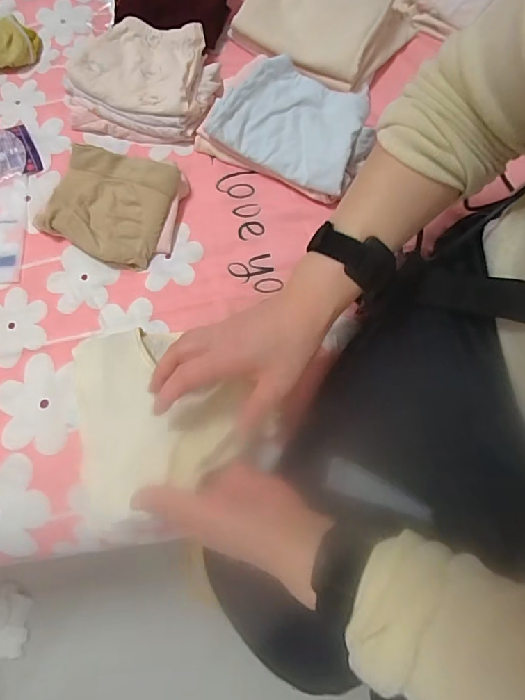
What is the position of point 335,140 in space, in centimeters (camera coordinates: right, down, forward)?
(8.2, -24.1, 49.1)

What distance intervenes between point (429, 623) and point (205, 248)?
36.0cm

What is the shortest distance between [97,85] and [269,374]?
409 millimetres

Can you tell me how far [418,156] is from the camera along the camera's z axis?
324mm

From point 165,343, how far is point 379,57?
43.1cm

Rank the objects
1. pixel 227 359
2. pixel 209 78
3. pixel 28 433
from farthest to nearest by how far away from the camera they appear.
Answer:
1. pixel 209 78
2. pixel 28 433
3. pixel 227 359

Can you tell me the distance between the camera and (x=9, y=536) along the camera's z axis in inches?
17.98

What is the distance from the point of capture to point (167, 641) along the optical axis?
961mm

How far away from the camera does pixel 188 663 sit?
96.4 cm

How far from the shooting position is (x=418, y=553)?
0.328 m

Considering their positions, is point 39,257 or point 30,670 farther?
point 30,670

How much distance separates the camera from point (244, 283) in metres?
0.500

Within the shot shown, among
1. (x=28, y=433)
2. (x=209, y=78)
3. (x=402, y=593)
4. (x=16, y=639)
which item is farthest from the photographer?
(x=16, y=639)

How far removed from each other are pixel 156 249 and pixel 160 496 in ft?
0.830

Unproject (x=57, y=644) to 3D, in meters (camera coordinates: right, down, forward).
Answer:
(-0.370, 0.493, 0.909)

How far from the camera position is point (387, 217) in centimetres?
34.2

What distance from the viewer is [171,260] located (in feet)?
1.621

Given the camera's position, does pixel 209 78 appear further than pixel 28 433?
Yes

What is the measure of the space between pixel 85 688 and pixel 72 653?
60mm

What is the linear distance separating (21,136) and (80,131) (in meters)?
0.075

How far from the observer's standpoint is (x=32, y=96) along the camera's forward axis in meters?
0.513

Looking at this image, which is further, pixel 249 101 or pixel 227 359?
pixel 249 101

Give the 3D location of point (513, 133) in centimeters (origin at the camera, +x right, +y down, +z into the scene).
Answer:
(16.4, -14.6, 29.8)
